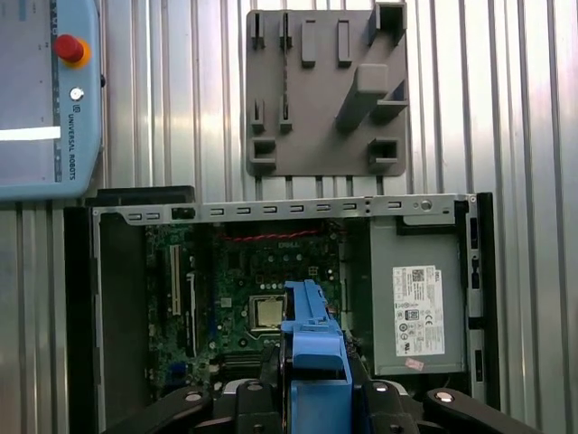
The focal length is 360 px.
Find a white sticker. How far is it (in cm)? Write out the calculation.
Position in the image: (416, 306)
Edge pixels: (416, 265), (420, 355)
Span in pixels = √((420 − 416)² + (355 − 265)²) = 90 px
Real span ≈ 7.8 cm
Depth = focal length × real span / span in pixels = 360 × 7.8 / 90 = 31.2 cm
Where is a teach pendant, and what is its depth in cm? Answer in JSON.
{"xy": [46, 89], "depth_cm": 43.2}
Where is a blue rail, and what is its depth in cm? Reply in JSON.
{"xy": [312, 344], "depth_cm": 13.5}
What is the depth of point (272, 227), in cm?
30.8
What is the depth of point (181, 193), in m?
0.324
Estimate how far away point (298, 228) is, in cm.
31.2
